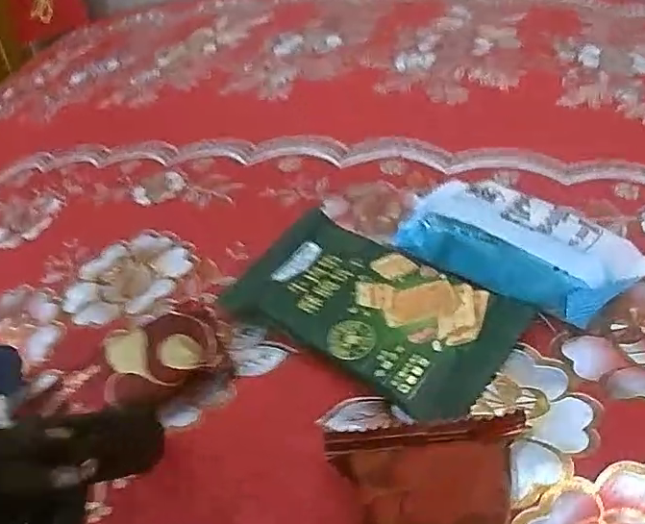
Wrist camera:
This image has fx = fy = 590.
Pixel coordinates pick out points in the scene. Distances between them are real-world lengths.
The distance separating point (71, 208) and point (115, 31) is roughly 363 mm.
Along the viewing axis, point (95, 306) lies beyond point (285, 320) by 46 mm.
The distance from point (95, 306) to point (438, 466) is 167 mm.
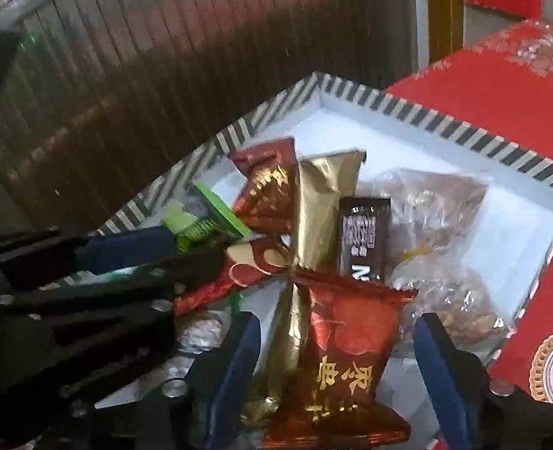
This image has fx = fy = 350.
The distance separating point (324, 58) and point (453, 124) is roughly 371 mm.
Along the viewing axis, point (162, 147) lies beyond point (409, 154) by 204 mm.
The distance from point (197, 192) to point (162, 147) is 253 mm.
